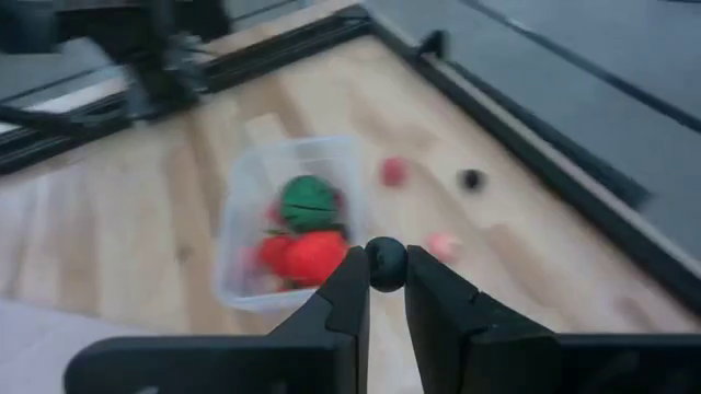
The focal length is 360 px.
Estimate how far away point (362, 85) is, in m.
0.548
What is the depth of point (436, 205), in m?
0.398
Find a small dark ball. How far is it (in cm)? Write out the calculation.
Position in the image: (386, 261)
Opposite edges: (383, 236), (392, 291)
Span in the image = √((392 - 383)² + (291 - 236)²) = 56 px
Physical span ≈ 1.6 cm
Distance = focal length · physical span / span in the image = 360 · 1.6 / 56 = 10.3 cm
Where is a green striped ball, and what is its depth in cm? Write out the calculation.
Position in the image: (310, 203)
Opposite edges: (279, 206), (338, 201)
Span in the image = √((338 - 279)² + (206 - 201)²) = 59 px
Physical span ≈ 5.9 cm
Distance = focal length · physical span / span in the image = 360 · 5.9 / 59 = 36.0 cm
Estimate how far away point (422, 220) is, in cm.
38.8
